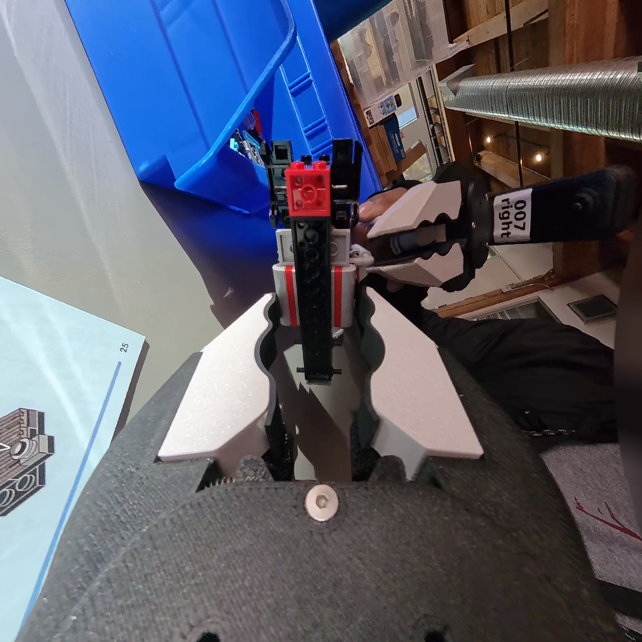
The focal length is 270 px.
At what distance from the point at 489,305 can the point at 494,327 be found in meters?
4.659

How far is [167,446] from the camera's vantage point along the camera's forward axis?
2.52 inches

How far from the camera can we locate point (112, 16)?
0.393 feet

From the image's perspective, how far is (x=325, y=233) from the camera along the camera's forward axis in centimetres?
10.9

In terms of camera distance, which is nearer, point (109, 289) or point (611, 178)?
point (109, 289)

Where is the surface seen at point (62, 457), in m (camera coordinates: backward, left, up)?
(-0.081, 0.078, -0.041)

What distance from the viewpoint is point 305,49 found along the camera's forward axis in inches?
10.96

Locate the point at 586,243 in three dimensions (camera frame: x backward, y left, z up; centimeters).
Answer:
(-357.8, -352.4, 102.8)

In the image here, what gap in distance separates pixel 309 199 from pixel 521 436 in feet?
0.323

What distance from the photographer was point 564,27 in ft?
8.036

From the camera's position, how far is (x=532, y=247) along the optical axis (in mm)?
4532

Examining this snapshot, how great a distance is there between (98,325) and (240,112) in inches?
3.85

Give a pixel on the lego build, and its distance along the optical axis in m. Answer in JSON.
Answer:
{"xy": [314, 263], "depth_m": 0.116}

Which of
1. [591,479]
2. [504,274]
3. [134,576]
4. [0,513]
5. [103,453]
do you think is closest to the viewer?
[134,576]

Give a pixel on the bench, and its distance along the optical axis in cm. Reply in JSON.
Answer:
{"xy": [68, 209], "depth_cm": 10.5}

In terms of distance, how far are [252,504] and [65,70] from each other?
0.196m

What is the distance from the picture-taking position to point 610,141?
2.908 m

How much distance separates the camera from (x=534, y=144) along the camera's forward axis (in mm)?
4291

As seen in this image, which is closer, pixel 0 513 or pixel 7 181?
pixel 0 513
